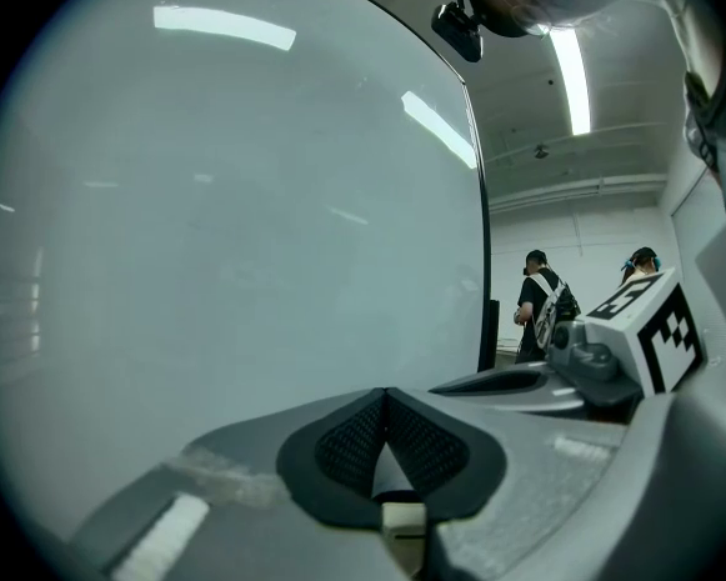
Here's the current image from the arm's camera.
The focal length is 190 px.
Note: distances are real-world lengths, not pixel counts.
d(pixel (399, 153), pixel (389, 440)):
24 centimeters.
pixel (385, 214) z distance from camera:
16 centimeters.
depth at pixel (389, 440):
9 centimeters.
